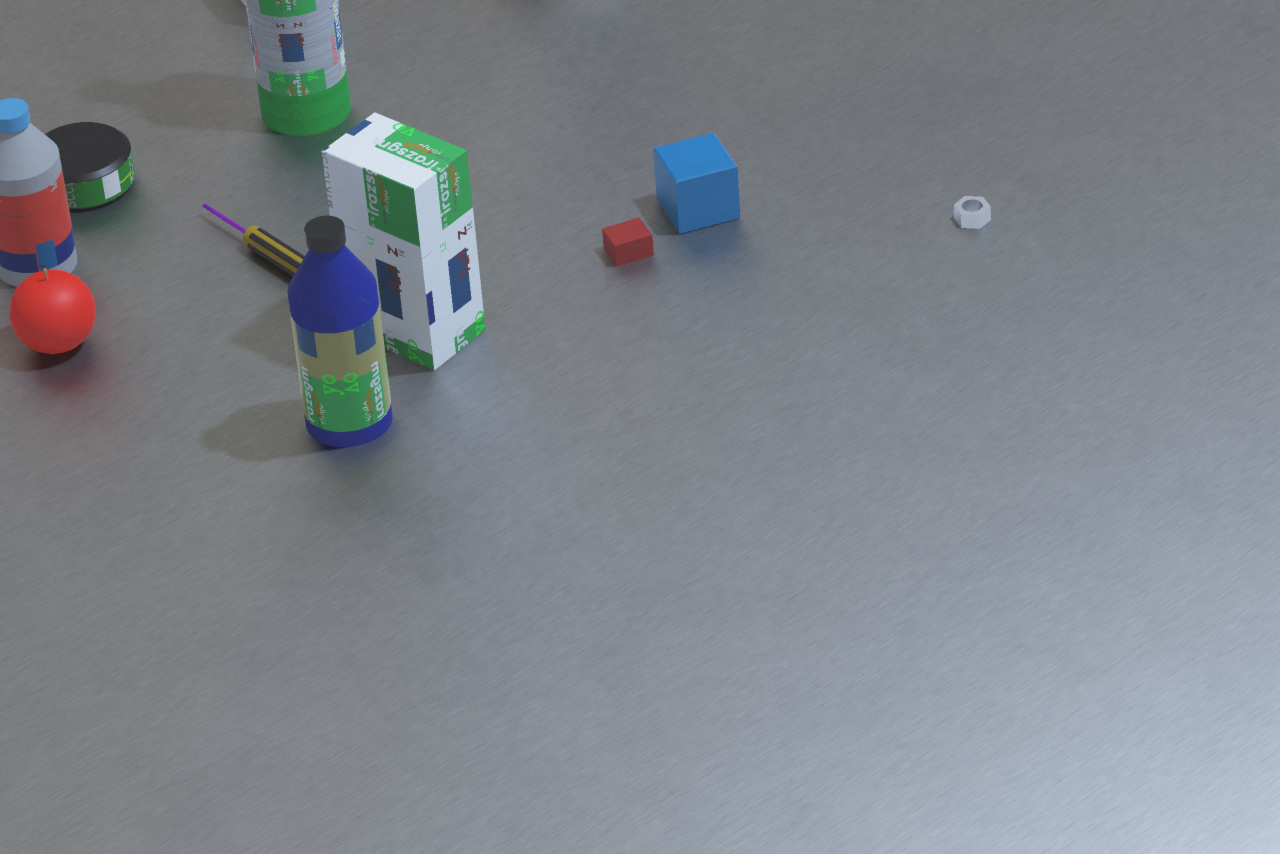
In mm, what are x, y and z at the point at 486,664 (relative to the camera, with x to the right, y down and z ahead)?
(-110, 170, 3155)

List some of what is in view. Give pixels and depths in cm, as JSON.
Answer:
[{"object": "can", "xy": [93, 163], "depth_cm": 361.8}, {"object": "block", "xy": [628, 241], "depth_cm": 351.3}]

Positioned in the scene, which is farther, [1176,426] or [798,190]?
[798,190]

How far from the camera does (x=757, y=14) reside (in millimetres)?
3796

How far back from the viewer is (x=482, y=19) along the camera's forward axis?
381.6 cm

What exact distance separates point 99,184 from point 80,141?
0.053 meters

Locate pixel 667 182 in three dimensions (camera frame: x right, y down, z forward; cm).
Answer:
(2.2, -19.6, 354.2)

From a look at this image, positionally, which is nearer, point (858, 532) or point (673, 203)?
point (858, 532)

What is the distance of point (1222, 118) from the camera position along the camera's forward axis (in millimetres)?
3632

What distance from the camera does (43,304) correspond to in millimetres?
3435

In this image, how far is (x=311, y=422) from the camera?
3362 mm

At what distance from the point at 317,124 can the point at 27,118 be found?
30.0 centimetres

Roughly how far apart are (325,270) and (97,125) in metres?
0.461

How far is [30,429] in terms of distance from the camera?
3.402 meters

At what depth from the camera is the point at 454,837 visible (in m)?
3.016

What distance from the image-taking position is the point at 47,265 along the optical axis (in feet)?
11.605

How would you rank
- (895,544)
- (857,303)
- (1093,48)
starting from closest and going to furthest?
(895,544), (857,303), (1093,48)

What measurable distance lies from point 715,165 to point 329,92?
0.358 m
